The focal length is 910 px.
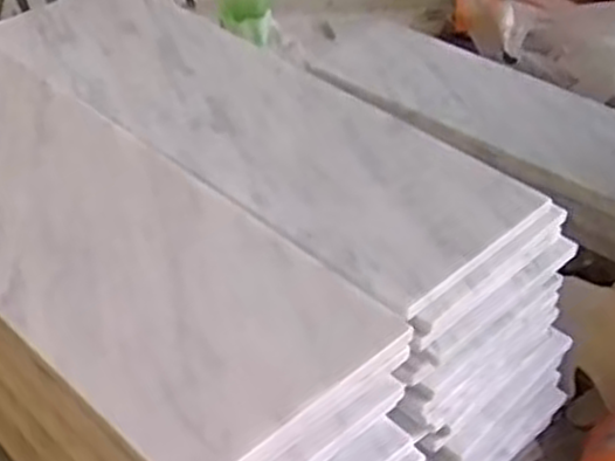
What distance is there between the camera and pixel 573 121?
3.325ft

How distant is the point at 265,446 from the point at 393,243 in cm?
18.8

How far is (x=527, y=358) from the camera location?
669mm

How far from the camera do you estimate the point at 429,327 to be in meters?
0.55

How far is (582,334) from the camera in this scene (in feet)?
2.84

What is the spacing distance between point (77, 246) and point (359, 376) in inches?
6.94

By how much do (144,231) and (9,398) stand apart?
119 millimetres

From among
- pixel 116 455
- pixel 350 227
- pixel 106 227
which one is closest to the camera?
pixel 116 455

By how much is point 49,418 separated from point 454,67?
74.9 centimetres

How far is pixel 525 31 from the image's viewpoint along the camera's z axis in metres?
1.26

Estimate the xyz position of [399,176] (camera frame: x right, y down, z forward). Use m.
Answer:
(0.062, -0.037, 0.626)

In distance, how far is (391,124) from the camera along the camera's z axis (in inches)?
26.82

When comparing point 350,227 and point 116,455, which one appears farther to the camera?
point 350,227

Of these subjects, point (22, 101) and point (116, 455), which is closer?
point (116, 455)

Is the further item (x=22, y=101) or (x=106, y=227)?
(x=22, y=101)

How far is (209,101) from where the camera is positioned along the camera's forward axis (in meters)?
0.69

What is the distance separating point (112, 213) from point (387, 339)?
0.18m

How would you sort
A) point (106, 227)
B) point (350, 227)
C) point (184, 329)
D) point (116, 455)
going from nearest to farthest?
point (116, 455) → point (184, 329) → point (106, 227) → point (350, 227)

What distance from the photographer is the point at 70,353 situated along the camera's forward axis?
1.468 ft

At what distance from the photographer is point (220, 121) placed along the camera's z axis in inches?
26.71

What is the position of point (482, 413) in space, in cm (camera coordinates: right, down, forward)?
(12.2, 12.8, 64.2)

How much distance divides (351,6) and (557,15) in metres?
0.32

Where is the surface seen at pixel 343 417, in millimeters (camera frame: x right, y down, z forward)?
(18, 95, 467)
